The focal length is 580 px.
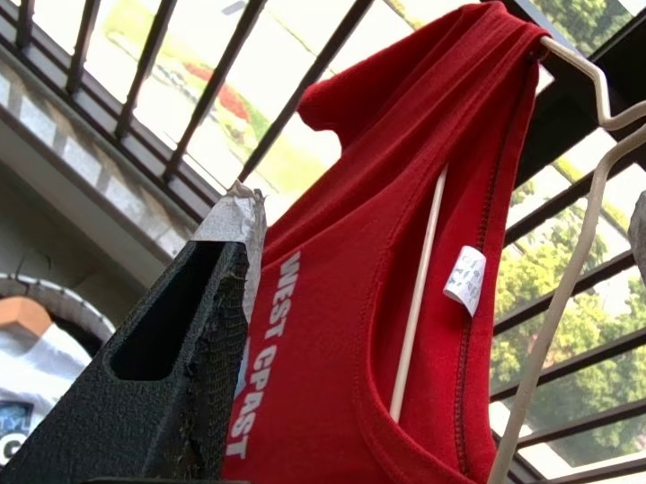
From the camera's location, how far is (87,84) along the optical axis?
1.320 m

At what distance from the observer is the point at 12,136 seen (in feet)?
4.530

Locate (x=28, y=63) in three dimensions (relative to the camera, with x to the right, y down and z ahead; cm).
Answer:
(-62.0, -38.2, 131.8)

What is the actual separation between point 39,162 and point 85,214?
14.8 centimetres

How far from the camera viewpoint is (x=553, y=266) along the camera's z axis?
894mm

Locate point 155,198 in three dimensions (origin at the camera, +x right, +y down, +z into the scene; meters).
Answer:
(-0.358, -0.097, 1.327)

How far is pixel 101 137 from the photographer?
4.362 feet

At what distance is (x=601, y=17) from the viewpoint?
0.660m

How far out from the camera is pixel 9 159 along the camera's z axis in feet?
4.783

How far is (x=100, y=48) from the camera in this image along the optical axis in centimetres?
124.2

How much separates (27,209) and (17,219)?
3.3cm

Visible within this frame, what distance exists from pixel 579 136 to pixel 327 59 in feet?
1.333

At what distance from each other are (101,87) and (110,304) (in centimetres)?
50.3

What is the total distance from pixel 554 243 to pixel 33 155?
3.723 ft

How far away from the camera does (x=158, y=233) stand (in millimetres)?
1289

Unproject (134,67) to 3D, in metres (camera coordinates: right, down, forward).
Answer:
(-0.373, -0.351, 1.218)

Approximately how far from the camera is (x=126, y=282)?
4.908 ft

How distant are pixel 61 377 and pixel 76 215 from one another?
526 mm
